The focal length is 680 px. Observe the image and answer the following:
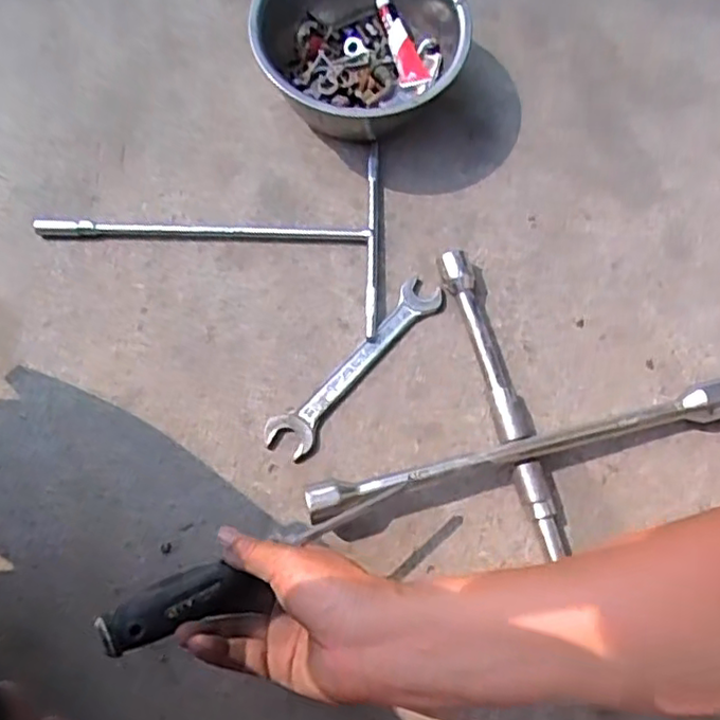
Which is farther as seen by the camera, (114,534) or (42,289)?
(42,289)

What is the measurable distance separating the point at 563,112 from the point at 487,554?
15.75 inches

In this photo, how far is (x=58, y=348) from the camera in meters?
0.545

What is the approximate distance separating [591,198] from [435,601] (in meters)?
0.404

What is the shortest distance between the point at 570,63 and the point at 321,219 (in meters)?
0.272

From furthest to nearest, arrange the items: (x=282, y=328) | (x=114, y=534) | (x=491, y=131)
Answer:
(x=491, y=131) → (x=282, y=328) → (x=114, y=534)

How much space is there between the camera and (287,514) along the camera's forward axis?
1.689 feet

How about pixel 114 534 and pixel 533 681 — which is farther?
pixel 114 534

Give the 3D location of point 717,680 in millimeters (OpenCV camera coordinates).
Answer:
(155, 139, 296)

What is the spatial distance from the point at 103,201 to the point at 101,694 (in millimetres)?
387

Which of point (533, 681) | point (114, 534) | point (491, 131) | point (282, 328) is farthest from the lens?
point (491, 131)

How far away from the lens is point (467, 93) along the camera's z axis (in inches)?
24.44

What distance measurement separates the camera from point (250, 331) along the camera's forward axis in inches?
21.93

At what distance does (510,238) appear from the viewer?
23.49 inches

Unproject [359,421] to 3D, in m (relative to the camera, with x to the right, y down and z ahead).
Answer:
(0.000, 0.049, 0.538)

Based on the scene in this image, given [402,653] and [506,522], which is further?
[506,522]

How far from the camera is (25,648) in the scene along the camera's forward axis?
0.477 m

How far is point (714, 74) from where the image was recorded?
2.143 ft

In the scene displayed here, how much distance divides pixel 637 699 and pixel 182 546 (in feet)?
1.056

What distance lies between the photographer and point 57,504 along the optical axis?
509 millimetres

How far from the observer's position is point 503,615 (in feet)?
1.069

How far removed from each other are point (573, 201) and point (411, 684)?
0.434 meters

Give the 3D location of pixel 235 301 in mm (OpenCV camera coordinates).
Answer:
(-103, -49, 564)
